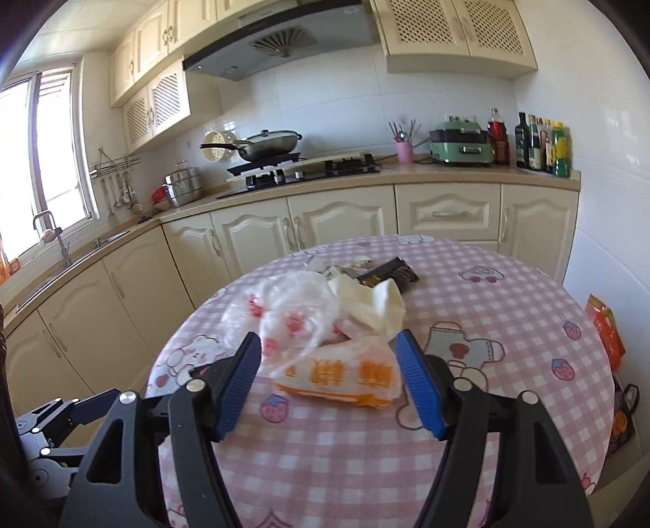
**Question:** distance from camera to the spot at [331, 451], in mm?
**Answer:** 153 mm.

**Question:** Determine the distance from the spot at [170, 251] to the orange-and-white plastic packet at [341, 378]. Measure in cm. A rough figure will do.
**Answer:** 144 cm.

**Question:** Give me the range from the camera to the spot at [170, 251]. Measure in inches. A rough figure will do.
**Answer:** 49 in.

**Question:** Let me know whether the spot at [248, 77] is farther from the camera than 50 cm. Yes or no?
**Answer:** Yes.

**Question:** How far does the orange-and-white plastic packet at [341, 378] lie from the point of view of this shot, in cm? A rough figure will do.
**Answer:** 18 cm.

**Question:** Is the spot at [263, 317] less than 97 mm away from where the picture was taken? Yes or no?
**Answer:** No.

